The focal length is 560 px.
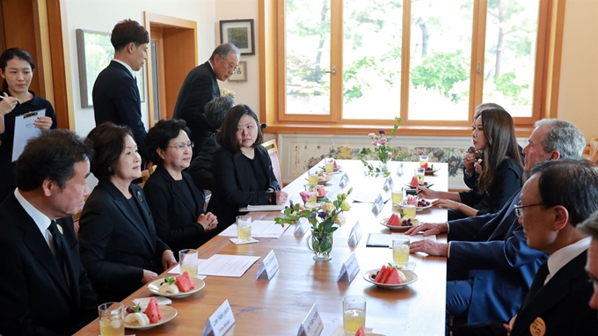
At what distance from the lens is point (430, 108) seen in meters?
6.43

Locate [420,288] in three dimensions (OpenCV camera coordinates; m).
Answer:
(0.40, 0.39, 1.82)

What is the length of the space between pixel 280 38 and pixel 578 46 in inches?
127

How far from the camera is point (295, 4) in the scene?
21.5ft

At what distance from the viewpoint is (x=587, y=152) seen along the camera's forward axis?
17.6ft

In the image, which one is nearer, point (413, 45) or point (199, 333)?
point (199, 333)

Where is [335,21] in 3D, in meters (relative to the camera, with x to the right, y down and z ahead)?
(0.42, -1.70, 6.47)

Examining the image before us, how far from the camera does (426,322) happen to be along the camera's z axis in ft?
5.15

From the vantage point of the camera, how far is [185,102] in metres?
4.44

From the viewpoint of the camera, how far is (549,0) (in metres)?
5.91

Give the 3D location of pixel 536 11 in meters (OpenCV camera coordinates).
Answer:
(2.56, -1.68, 5.98)

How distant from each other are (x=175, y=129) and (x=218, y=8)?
397 centimetres

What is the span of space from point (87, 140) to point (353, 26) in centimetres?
489

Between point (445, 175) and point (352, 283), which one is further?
point (445, 175)

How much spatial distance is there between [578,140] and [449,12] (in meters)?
4.14

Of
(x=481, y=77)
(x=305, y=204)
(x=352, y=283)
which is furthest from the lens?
(x=481, y=77)

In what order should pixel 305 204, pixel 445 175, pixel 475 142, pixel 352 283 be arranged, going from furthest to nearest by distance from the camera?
pixel 445 175 → pixel 475 142 → pixel 305 204 → pixel 352 283

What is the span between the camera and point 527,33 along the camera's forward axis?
6.05 metres

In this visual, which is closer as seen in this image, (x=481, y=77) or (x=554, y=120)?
(x=554, y=120)

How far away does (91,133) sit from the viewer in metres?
2.43

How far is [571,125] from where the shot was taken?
2.48 meters

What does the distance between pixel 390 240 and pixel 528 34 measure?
15.1 ft

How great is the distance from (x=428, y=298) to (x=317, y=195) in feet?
4.87
